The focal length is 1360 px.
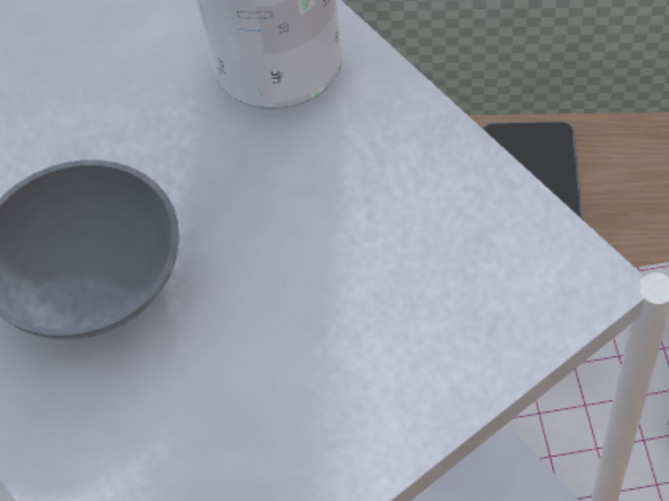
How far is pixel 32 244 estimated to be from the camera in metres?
0.63

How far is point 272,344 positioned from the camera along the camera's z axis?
0.60 metres

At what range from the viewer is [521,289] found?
0.61 metres

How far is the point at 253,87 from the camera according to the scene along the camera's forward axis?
0.66 metres

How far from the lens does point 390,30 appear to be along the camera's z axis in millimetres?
1331

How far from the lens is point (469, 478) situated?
874mm

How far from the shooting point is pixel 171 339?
1.999ft

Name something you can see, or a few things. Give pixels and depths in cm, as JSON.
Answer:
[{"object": "bowl", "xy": [76, 249], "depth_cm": 63.3}]
